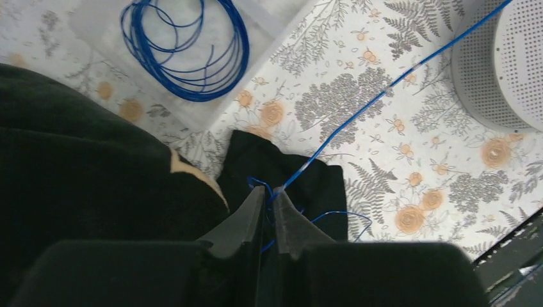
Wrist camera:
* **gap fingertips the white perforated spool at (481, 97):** 316 millimetres
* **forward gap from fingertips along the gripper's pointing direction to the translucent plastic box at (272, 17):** 265 millimetres
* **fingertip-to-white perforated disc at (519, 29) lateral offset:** Right 260 millimetres
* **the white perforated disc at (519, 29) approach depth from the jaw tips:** 204 millimetres
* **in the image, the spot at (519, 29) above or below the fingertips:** Above
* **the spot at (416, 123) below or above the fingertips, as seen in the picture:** Above
